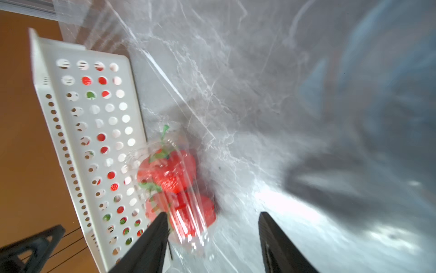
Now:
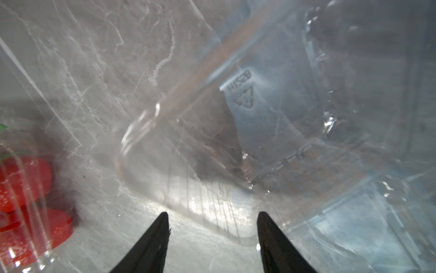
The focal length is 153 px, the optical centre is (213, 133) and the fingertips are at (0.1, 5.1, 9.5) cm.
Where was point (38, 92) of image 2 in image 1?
[180, 96]
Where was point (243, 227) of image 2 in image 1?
out of view
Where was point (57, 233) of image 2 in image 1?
[206, 216]
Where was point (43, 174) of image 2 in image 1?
[193, 164]
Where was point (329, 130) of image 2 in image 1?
out of view
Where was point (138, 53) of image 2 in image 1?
[266, 16]
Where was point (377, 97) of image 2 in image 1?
out of view
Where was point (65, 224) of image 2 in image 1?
[211, 210]
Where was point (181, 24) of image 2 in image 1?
out of view
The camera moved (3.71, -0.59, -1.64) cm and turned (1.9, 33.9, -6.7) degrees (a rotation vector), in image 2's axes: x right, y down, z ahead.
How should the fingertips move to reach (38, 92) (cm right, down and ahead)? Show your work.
In image 1: (180, 96)
Lens distortion: small
Without the rotation = (180, 96) rotated by (-1.9, -33.9, 6.7) degrees = (63, 76)
Disparity in x = 63 - 38 = 25 px
Pixels from centre = 63 - 213 = -150 px
Depth = (focal length * move right - pixels from centre * move ahead) / disparity = (153 * 3.71 - (-150) * (-1.64)) / 25 = (567.63 - 246) / 25 = 321.63 / 25 = 12.9 cm
Right of the camera ≈ -14.8 cm
Down from the camera ≈ -3.2 cm
Offset = (right, down, depth) - fingertips = (-14.8, -3.2, 12.9) - (0.1, 5.1, 9.5) = (-14.9, -8.3, 3.4) cm
Between the fingers? no
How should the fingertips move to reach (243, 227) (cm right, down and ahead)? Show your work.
In image 1: out of view, so can't triangulate
Estimated depth ≈ 12.1 cm
Right of the camera ≈ 2.3 cm
Down from the camera ≈ 6.9 cm
Offset = (right, down, depth) - fingertips = (2.3, 6.9, 12.1) - (0.1, 5.1, 9.5) = (2.2, 1.8, 2.6) cm
Between the fingers? no
